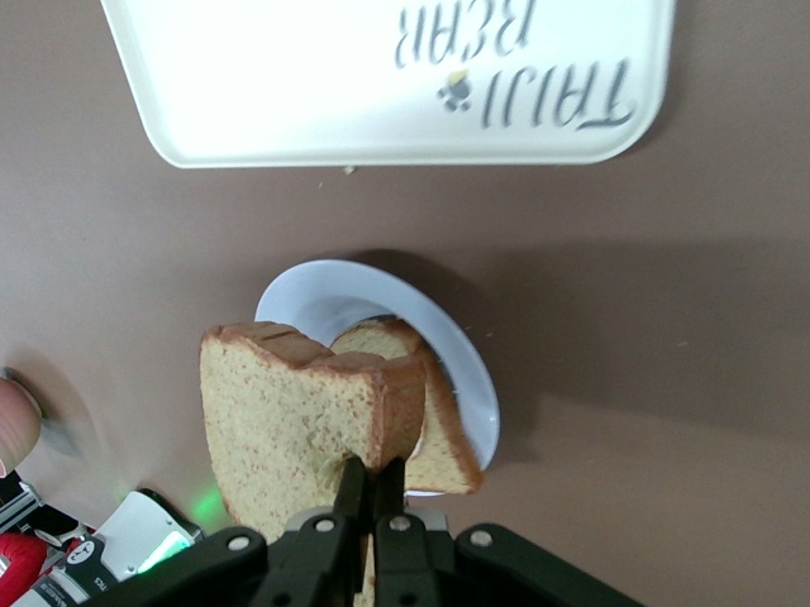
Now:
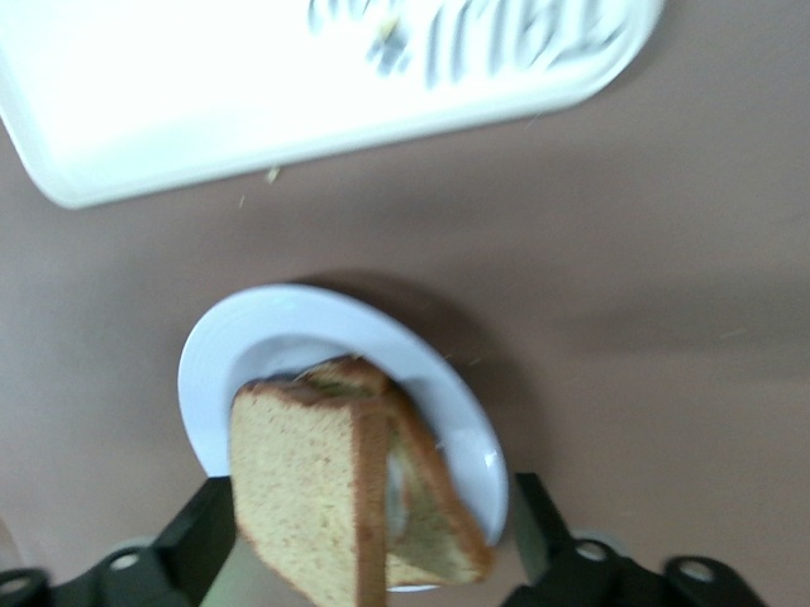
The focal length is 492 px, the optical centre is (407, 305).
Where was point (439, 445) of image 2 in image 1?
[455, 392]
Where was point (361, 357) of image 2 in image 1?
[402, 319]
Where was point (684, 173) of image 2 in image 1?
[664, 225]
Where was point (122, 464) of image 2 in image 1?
[192, 371]
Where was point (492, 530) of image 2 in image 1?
[487, 459]
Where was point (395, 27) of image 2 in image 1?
[463, 77]
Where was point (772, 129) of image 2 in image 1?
[731, 205]
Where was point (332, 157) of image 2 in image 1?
[398, 165]
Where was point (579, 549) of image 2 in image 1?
on the gripper
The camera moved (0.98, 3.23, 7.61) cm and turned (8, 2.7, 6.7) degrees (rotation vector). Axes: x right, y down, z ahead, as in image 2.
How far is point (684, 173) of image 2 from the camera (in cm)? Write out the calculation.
In image 1: (664, 225)
Lens distortion: small
Corrected for the turn = (664, 225) rotated by (-8, -2.7, -6.7) degrees = (625, 268)
Disparity in y = 268 - 173 = 95 px
Pixels from centre = 268 - 305 = -37 px
Depth = (focal length * move down - pixels from centre * move ahead) / disparity = (492 * 3.23 - (-37) * 7.61) / 95 = (1589.16 - (-281.57)) / 95 = 1870.73 / 95 = 19.7 cm
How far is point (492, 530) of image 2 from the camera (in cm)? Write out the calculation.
In image 1: (487, 459)
Lens distortion: small
Corrected for the turn = (487, 459) rotated by (-8, -2.7, -6.7) degrees = (489, 527)
Disparity in x = 489 - 492 = -3 px, too small to triangulate
Depth by eye ~ 26.5 cm
